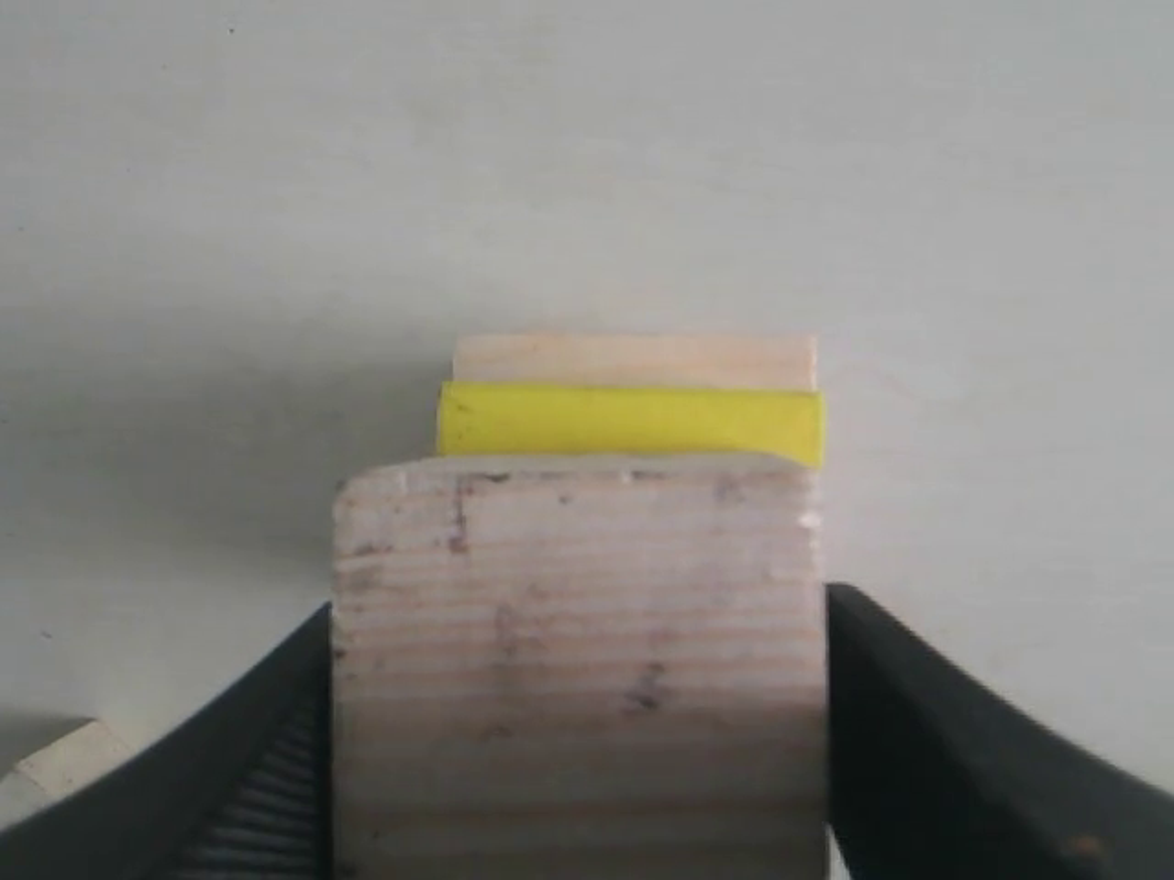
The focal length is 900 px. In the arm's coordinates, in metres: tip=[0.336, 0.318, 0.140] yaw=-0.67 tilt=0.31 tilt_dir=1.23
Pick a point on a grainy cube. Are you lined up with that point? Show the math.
Grainy cube: pixel (578, 662)
Going straight down, the gripper lands at: (595, 658)
Error right in the image ≈ 0.000 m
Error up in the image ≈ 0.009 m
Image right, in the arm's axes = (cos(yaw), sin(yaw)) = (cos(-0.67), sin(-0.67)) = (0.784, -0.621)
Image up, in the arm's axes = (-sin(yaw), cos(yaw)) = (0.621, 0.784)
Move = error right * image right + error up * image up = 0.000 * (0.784, -0.621) + 0.009 * (0.621, 0.784) = (0.006, 0.007) m
New position = tip + move = (0.336, 0.318) + (0.006, 0.007) = (0.342, 0.325) m
Distance to move = sqrt(0.006^2 + 0.007^2) = 0.009 m
Lined up (within 0.02 m)? 0.009 < 0.02, so yes
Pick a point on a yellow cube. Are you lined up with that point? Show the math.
Yellow cube: pixel (628, 418)
Going straight down, the gripper lands at: (595, 658)
Error right in the image ≈ 0.003 m
Error up in the image ≈ 0.030 m
Image right, in the arm's axes = (cos(yaw), sin(yaw)) = (cos(-0.67), sin(-0.67)) = (0.784, -0.621)
Image up, in the arm's axes = (-sin(yaw), cos(yaw)) = (0.621, 0.784)
Move = error right * image right + error up * image up = 0.003 * (0.784, -0.621) + 0.030 * (0.621, 0.784) = (0.021, 0.022) m
New position = tip + move = (0.336, 0.318) + (0.021, 0.022) = (0.357, 0.340) m
Distance to move = sqrt(0.021^2 + 0.022^2) = 0.030 m
Lined up (within 0.02 m)? 0.030 >= 0.02, so no
